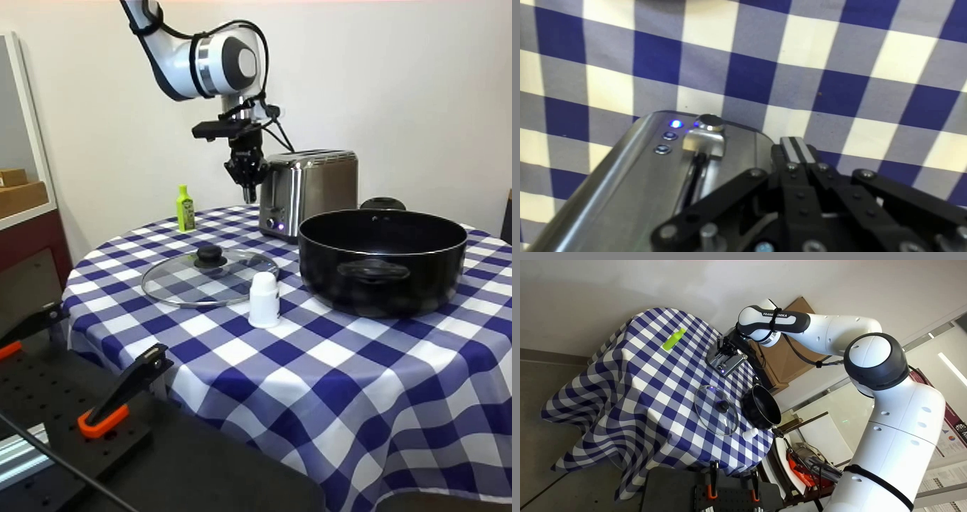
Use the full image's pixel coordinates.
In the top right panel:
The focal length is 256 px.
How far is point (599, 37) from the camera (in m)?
0.232
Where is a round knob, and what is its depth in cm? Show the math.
Location: (710, 121)
Edge pixels: (695, 119), (724, 126)
Size in pixels = sqrt((724 - 695)^2 + (126 - 119)^2) = 30 px
Physical size ≈ 2.5 cm
Depth = focal length * physical size / size in pixels = 256 * 2.5 / 30 = 21.3 cm
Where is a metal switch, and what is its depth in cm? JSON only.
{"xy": [705, 142], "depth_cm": 19.5}
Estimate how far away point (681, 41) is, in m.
0.231
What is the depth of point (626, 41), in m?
0.232
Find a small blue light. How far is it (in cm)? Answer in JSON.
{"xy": [675, 123], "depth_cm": 22.2}
